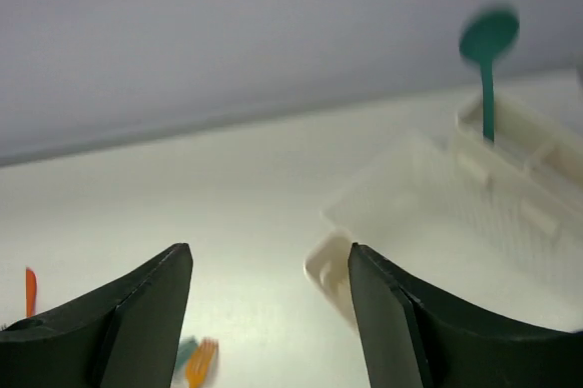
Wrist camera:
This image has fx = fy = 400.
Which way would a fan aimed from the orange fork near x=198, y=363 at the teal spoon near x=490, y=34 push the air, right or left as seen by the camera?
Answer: right
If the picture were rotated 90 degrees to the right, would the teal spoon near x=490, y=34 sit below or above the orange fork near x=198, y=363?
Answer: below
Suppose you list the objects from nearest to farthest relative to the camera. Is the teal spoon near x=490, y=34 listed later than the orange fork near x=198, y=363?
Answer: no
